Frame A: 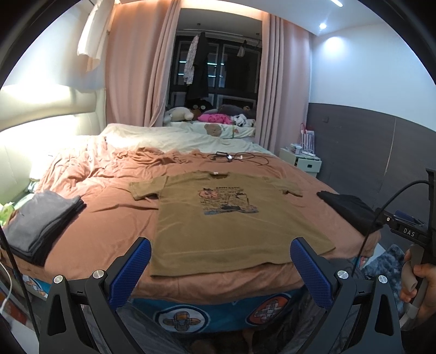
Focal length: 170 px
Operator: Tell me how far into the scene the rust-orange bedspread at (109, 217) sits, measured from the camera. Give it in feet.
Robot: About 1.5 ft from the camera.
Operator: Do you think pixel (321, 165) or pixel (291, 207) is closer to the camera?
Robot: Pixel (291, 207), I think.
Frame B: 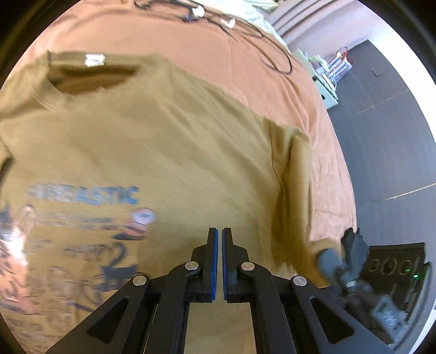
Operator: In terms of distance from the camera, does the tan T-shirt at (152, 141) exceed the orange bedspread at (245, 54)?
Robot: No
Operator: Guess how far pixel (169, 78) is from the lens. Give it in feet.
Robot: Estimated at 0.5 ft.
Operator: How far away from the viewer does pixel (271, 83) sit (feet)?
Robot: Close to 0.8 ft.
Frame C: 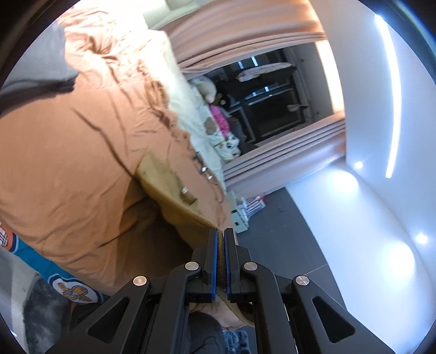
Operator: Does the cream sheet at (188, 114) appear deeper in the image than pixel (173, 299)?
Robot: Yes
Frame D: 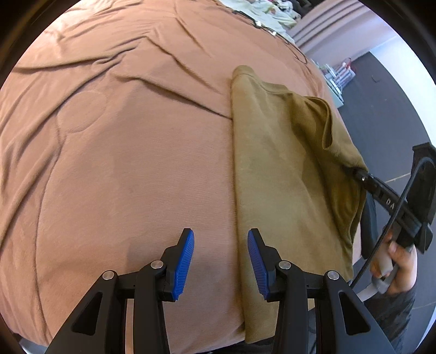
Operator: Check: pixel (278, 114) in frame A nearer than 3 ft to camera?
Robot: No
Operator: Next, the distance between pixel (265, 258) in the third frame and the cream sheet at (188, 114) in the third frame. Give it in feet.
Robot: ~5.4 ft
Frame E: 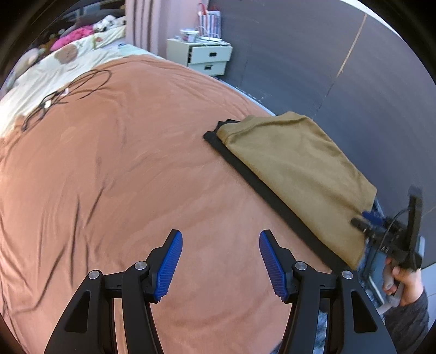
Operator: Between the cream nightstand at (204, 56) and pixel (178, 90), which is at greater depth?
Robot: It's the cream nightstand at (204, 56).
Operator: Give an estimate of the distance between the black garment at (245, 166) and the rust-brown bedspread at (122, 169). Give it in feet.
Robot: It's about 0.7 ft.
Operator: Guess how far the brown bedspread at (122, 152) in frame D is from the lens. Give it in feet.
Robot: Depth: 0.4 ft.
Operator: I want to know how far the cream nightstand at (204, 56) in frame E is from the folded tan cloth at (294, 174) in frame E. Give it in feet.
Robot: Approximately 3.9 ft.
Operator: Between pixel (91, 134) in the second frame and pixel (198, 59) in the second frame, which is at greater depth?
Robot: pixel (198, 59) in the second frame
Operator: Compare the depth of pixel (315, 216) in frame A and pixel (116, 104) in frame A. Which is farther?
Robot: That would be pixel (116, 104) in frame A.
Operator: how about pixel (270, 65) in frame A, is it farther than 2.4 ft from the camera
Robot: Yes
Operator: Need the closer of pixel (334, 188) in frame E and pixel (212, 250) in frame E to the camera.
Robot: That would be pixel (212, 250) in frame E.
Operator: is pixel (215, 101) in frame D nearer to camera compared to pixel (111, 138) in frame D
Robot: No
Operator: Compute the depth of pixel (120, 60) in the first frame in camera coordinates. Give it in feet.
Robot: I'd estimate 3.8 ft.
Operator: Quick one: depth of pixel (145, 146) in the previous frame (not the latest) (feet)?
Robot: Estimated at 0.4 ft.
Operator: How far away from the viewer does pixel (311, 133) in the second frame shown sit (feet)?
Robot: It's 1.0 ft away.
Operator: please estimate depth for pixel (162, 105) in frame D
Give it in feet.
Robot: Maybe 0.5 ft.
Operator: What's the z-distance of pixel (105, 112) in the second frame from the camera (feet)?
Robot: About 0.4 ft.
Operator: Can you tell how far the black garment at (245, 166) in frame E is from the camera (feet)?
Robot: Maybe 0.9 ft.
